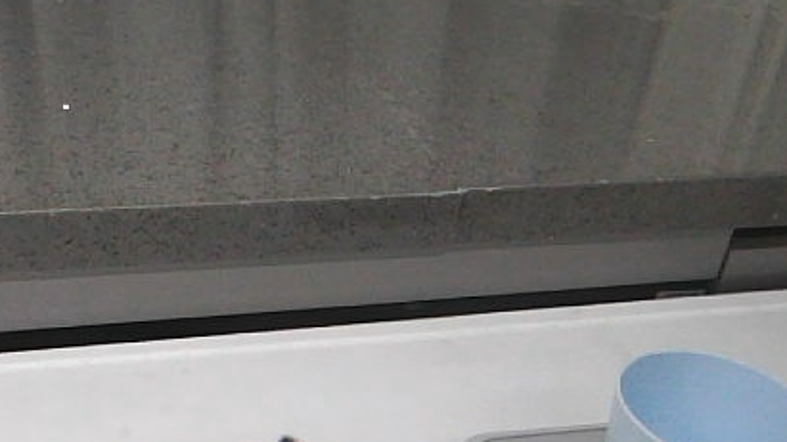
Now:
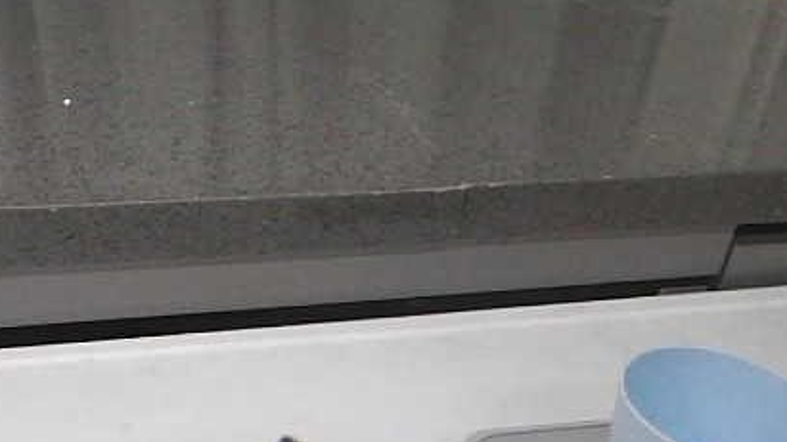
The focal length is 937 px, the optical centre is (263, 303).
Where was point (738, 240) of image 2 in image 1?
[735, 243]
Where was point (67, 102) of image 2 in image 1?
[66, 107]
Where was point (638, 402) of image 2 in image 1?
[635, 406]
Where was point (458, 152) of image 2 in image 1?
[456, 156]
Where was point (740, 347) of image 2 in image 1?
[737, 350]
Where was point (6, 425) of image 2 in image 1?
[5, 429]
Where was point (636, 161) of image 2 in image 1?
[634, 165]
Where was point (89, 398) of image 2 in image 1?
[88, 402]
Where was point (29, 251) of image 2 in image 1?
[28, 255]
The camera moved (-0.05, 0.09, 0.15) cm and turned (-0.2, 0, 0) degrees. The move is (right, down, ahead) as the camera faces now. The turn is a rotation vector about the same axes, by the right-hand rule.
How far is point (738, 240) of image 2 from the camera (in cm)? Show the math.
Match in image 1: (735, 243)
Lens distortion: small
With the camera's turn undone = (735, 243) rotated by (0.2, 0, 0) degrees = (735, 240)
Parallax in x = 735 − 738 = -3 px, too small to triangulate
Depth by eye ≈ 66.8 cm
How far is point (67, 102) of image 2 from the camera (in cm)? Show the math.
Match in image 1: (66, 107)
Lens distortion: small
With the camera's turn undone = (66, 107) rotated by (0.2, 0, 0) degrees = (66, 104)
Parallax in y = 104 − 102 = 2 px, too small to triangulate
Depth by eye ≈ 65.4 cm
